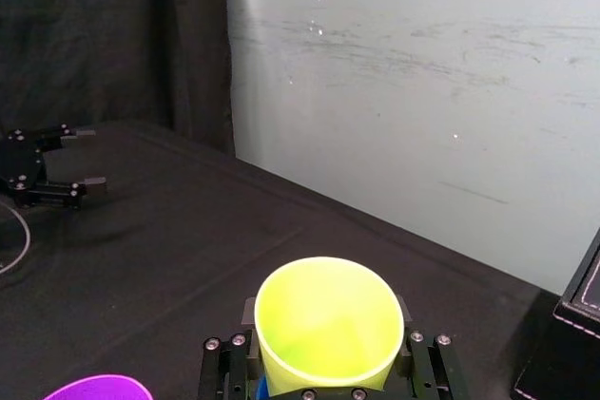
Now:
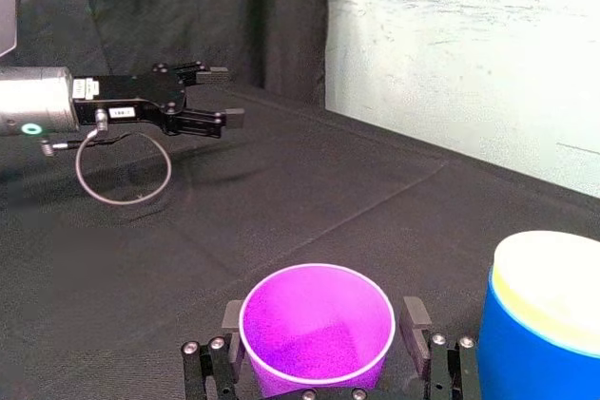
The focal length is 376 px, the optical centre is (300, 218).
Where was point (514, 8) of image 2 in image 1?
[393, 60]
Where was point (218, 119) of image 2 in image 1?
[74, 191]
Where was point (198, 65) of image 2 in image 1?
[63, 128]
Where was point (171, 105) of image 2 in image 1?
[22, 179]
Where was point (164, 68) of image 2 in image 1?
[20, 136]
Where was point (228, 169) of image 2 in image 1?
[106, 227]
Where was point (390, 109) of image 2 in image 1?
[298, 144]
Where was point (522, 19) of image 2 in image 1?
[400, 70]
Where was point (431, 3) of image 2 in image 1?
[325, 49]
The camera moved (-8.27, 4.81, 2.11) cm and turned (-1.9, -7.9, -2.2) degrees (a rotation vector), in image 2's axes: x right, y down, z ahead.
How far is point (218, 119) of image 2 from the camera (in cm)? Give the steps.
Match in image 1: (74, 191)
Lens distortion: small
With the camera's turn undone = (74, 191) rotated by (1.9, 7.9, 2.2) degrees = (140, 174)
Parallax in x = 140 − 218 = -78 px
Pixels from centre = 140 − 300 = -160 px
Depth = (focal length × move right − pixels from centre × move ahead) ÷ parallax = (376 × (-8.27) − (-160) × 2.11) ÷ (-78) = (-3109.52 − (-337.6)) ÷ (-78) = -2771.92 ÷ (-78) = 35.5 cm
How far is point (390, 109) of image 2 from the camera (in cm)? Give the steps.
Match in image 1: (298, 144)
Lens distortion: small
With the camera's turn undone = (298, 144) rotated by (1.9, 7.9, 2.2) degrees = (353, 131)
Parallax in x = 353 − 390 = -37 px
Pixels from centre = 353 − 300 = 53 px
Depth = (focal length × move right − pixels from centre × move ahead) ÷ parallax = (376 × (-8.27) − 53 × 2.11) ÷ (-37) = (-3109.52 − 111.83) ÷ (-37) = -3221.35 ÷ (-37) = 87.1 cm
